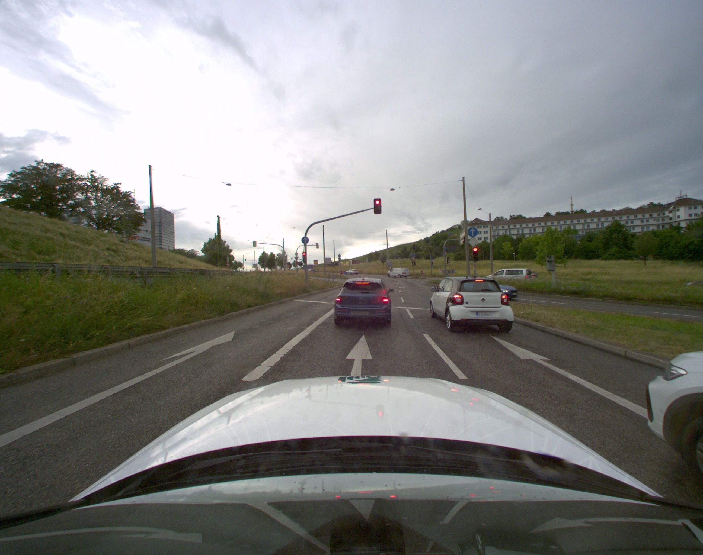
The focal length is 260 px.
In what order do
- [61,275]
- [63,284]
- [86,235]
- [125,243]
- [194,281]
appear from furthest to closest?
[125,243] → [86,235] → [194,281] → [61,275] → [63,284]

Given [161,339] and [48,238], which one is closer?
[161,339]

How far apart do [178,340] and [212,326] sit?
1.55 m

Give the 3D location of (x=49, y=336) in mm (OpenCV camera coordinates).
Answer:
(-5488, 1070, 4698)

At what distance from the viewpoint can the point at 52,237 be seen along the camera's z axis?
77.0ft

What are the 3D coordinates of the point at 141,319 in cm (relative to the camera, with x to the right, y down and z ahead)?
(-529, 107, 647)

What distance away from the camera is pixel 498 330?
718cm

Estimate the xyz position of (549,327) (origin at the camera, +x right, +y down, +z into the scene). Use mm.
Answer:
(5126, 1343, 6967)

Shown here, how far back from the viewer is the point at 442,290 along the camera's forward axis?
830 cm

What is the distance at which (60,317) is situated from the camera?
4921 millimetres

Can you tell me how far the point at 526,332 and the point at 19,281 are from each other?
1165 centimetres

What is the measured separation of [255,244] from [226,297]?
3634 cm

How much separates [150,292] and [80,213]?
44715 millimetres

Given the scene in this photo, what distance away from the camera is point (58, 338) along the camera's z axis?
4789 mm

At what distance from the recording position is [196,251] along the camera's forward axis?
70.8 m

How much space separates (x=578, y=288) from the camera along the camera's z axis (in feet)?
59.5

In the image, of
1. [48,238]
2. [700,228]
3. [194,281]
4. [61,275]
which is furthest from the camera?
[700,228]

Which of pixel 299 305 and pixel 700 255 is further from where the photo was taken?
pixel 700 255

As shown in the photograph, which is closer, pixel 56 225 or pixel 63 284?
pixel 63 284

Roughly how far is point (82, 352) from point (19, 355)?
0.72 metres

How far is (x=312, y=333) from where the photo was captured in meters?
7.04

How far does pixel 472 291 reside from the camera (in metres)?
7.05

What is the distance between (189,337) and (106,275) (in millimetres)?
3183
